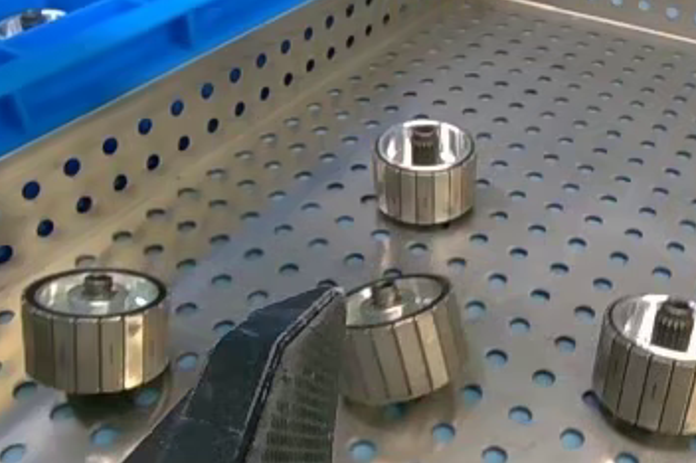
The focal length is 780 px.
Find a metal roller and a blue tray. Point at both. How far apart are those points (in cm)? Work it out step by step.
Metal roller: at (665, 372), depth ≈ 20.1 cm
Blue tray: at (26, 76), depth ≈ 23.8 cm
Difference across the image ≈ 20.4 cm
Depth difference = 23.8 - 20.1 = 3.7 cm
Distance = √(difference across the image² + depth difference²) = √(20.4² + 3.7²) = 20.7 cm
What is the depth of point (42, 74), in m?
0.241
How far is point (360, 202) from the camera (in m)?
0.283
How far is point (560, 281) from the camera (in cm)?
25.5
